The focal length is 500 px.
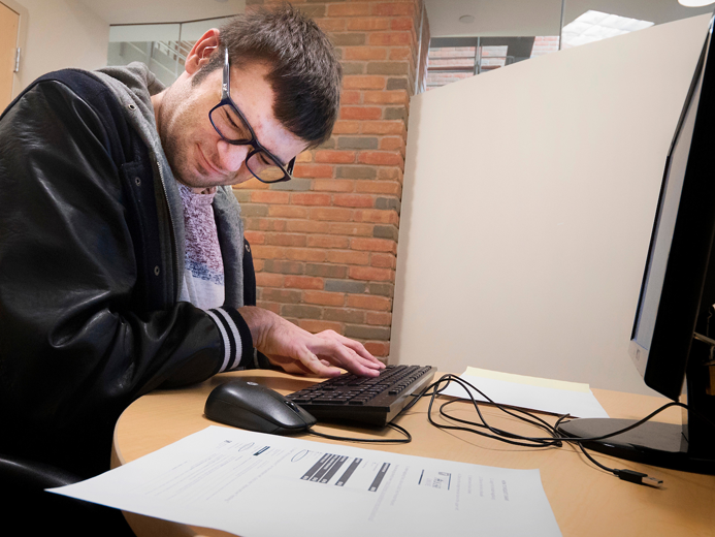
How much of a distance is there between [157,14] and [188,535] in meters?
4.22

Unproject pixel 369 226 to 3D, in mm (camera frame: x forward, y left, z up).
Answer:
(2760, -66, 232)

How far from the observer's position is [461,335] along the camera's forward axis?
2.60m

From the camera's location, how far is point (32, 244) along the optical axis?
65 cm

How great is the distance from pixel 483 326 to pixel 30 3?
3.57 m

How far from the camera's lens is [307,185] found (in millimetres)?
2841

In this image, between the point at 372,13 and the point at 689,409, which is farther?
the point at 372,13

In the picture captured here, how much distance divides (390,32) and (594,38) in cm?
105

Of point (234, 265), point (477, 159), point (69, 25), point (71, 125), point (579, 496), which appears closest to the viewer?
point (579, 496)

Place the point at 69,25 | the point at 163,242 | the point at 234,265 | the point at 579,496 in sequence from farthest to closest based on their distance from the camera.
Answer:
1. the point at 69,25
2. the point at 234,265
3. the point at 163,242
4. the point at 579,496

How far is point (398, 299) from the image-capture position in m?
2.80

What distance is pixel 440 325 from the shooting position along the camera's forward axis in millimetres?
2678

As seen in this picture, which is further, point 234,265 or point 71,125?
point 234,265

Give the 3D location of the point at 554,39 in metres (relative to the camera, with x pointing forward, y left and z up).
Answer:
(2.53, -1.00, 1.17)

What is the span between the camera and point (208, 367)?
808mm

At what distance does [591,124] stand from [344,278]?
1.44 meters

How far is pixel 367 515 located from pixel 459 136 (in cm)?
256

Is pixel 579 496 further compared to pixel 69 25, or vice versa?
pixel 69 25

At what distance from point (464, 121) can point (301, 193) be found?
0.98 m

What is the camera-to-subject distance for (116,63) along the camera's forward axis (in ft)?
13.0

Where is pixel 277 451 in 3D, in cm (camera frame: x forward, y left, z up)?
(50, 8, -18)

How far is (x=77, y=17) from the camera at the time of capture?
3.65m

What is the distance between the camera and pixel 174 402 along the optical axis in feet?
2.32
